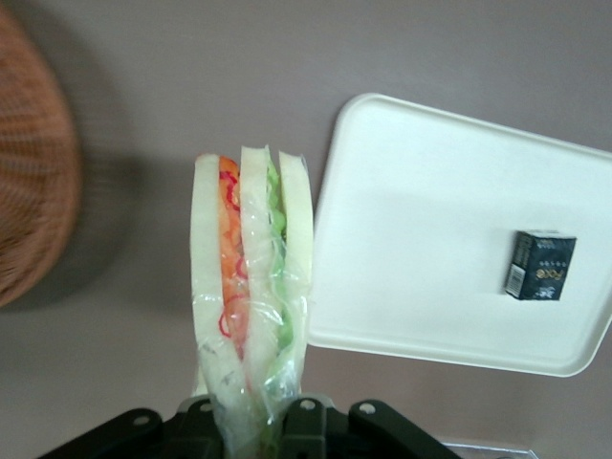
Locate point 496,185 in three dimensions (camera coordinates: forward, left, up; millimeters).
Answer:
(386, -197, 51)

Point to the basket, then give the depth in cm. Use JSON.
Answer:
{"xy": [33, 191], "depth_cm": 32.5}

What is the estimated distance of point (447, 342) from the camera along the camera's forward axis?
0.43 metres

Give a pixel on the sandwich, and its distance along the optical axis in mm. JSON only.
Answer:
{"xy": [251, 286], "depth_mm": 121}

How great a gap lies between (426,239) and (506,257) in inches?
3.87

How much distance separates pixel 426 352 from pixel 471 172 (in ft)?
0.69

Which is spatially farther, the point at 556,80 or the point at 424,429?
the point at 424,429

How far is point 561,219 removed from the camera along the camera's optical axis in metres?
0.41

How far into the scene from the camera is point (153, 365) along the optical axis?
0.40 meters

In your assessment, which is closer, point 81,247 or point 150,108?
point 150,108

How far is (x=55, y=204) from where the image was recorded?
0.29 m

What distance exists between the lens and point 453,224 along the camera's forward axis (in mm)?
393

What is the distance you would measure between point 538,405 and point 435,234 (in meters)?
0.29

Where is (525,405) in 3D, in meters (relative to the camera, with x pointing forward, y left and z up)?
(0.476, -0.280, -0.222)

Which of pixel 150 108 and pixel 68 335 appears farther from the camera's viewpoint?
pixel 68 335

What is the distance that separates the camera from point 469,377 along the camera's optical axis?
0.45 meters

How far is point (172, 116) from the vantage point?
33.6cm

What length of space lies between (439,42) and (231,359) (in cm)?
34.9

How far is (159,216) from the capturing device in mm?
359
